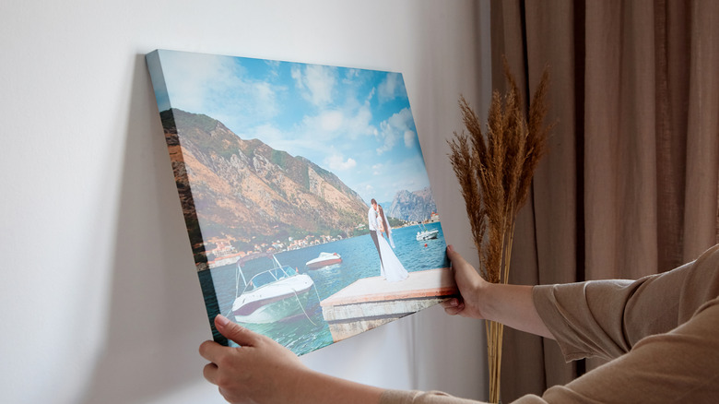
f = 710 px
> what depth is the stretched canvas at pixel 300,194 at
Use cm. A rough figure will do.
116 cm
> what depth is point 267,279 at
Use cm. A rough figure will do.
107 cm
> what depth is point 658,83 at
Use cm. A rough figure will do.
149 cm
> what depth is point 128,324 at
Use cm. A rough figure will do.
104 cm
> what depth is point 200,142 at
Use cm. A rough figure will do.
104 cm
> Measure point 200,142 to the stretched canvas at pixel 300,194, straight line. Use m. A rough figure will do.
0.20 m
